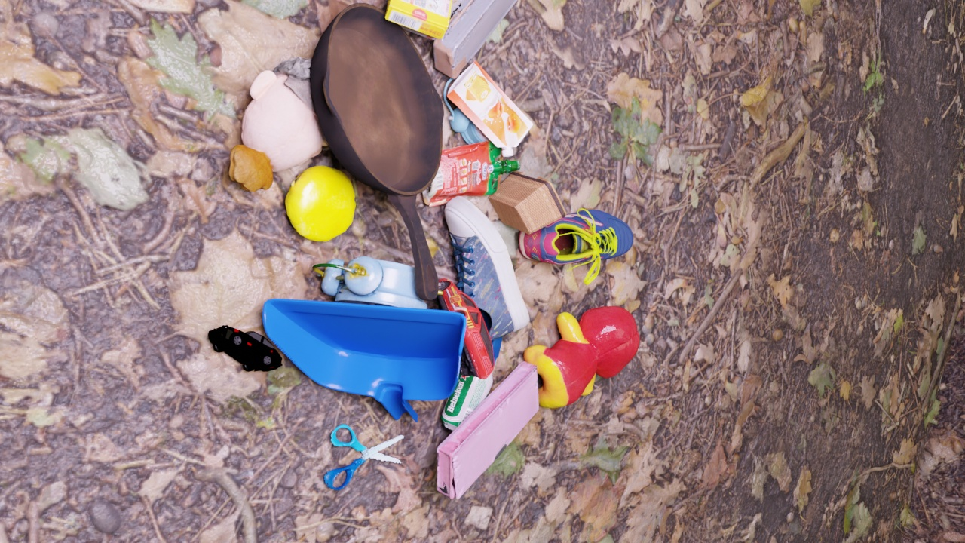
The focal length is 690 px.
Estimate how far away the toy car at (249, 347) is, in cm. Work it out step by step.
Edge pixels: (216, 328), (278, 367)
True size ≈ 8.8 cm
Size in the image = √((278 - 216)² + (367 - 328)²) = 73 px
Depth = focal length · true size / size in the image = 690 · 8.8 / 73 = 83.2 cm
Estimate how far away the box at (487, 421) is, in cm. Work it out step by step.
Edge pixels: (537, 376), (436, 486)
True size ≈ 21.8 cm
Size in the image = √((537 - 436)² + (486 - 376)²) = 149 px
Depth = focal length · true size / size in the image = 690 · 21.8 / 149 = 101.0 cm
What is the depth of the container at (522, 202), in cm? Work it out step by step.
Edge pixels: (509, 173), (541, 228)
True size ≈ 9.3 cm
Size in the image = √((541 - 509)² + (228 - 173)²) = 64 px
Depth = focal length · true size / size in the image = 690 · 9.3 / 64 = 100.3 cm
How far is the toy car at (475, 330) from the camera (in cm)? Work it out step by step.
Edge pixels: (451, 280), (480, 379)
True size ≈ 13.7 cm
Size in the image = √((480 - 451)² + (379 - 280)²) = 103 px
Depth = focal length · true size / size in the image = 690 · 13.7 / 103 = 91.8 cm
